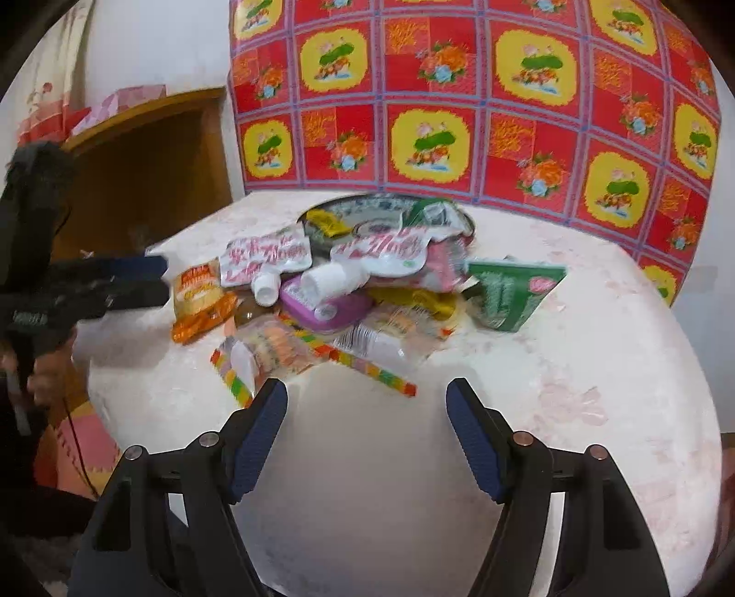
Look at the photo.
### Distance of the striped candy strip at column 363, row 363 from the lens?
I'd estimate 14.0 cm.

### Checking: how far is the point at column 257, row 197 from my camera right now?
It's about 44.0 cm away.

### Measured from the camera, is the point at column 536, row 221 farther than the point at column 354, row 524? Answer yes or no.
Yes

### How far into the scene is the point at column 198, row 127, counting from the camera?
It's 39.9 cm away.

